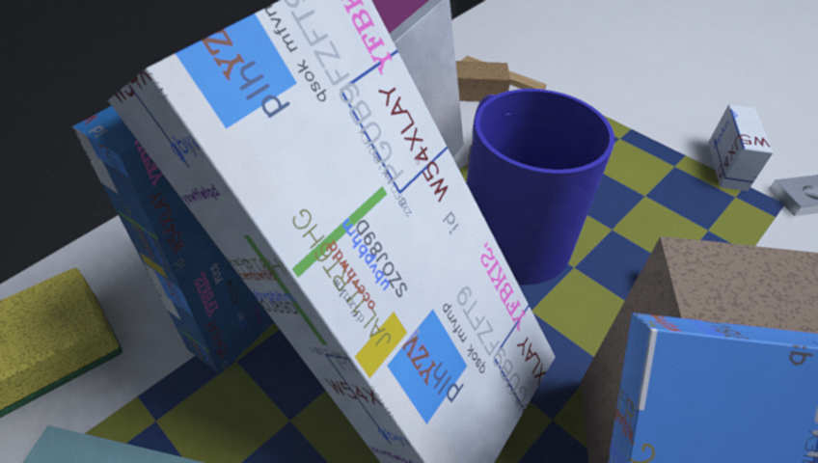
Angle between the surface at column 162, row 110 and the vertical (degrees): 0°
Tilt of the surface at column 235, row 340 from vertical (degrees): 0°
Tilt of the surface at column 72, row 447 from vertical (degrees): 90°
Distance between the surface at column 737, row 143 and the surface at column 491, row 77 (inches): 9 inches
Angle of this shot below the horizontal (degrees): 47°
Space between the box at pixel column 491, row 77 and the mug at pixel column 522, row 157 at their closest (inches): 5 inches
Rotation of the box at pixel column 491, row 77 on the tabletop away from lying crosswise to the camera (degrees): 1°
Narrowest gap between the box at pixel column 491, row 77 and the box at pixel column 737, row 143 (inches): 8 inches
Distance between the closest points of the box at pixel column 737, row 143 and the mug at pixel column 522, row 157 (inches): 6 inches
